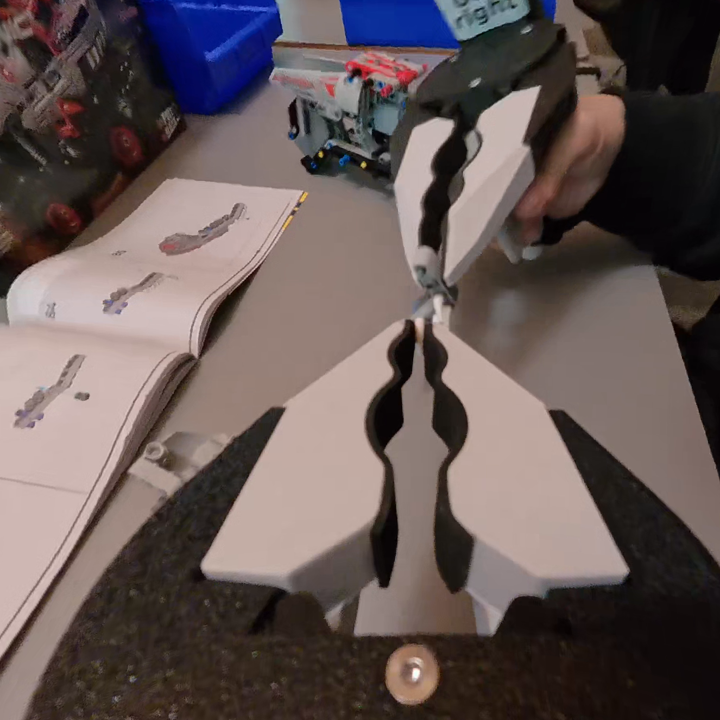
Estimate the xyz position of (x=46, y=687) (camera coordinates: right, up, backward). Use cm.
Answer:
(-3.7, -3.9, -5.7)

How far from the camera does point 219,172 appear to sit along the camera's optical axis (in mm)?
427

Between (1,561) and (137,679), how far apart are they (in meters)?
0.20

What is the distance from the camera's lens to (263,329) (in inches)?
11.33

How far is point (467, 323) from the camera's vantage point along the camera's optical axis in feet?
0.90

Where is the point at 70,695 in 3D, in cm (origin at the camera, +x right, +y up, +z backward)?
(-3.3, -4.0, -5.5)

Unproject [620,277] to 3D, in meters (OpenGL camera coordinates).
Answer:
(0.185, 0.058, -0.288)

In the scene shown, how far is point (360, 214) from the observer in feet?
1.20

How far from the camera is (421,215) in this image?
0.591ft

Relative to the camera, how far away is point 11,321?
1.000ft

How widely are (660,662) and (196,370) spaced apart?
25.9cm

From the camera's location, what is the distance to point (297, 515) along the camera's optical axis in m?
0.07

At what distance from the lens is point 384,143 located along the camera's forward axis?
0.39 m

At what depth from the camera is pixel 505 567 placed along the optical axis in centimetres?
6.2
